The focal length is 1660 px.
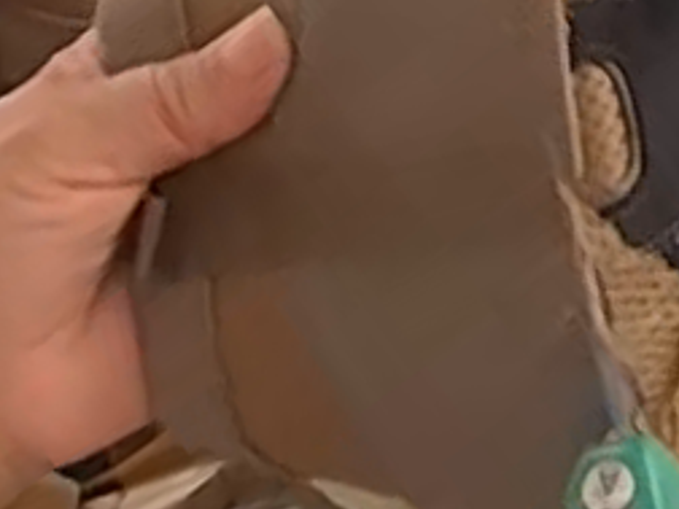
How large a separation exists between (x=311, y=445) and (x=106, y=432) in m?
0.05

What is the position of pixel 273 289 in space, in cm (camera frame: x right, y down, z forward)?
(-1.4, 0.7, 34.8)

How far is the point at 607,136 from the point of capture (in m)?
0.44

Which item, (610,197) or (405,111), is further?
(610,197)

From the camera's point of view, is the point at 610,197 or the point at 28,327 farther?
the point at 610,197

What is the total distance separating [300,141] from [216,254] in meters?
0.03

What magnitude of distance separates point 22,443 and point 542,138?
136mm

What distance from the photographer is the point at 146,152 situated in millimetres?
342

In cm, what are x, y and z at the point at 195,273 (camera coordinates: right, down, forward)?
(-3.0, 0.4, 35.5)

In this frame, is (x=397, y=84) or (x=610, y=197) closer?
(x=397, y=84)

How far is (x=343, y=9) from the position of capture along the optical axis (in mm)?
330

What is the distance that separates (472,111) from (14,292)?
10.3 cm

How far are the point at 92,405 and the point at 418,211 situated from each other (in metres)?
0.09

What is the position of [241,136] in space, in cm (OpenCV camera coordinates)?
(-2.0, -2.4, 34.2)

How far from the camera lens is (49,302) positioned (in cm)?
34.9

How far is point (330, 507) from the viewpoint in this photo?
585 mm

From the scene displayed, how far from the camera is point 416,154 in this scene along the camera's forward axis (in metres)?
0.32

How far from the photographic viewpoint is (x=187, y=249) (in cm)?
35.5

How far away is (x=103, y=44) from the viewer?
36.3 cm

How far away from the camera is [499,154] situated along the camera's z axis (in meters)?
0.31
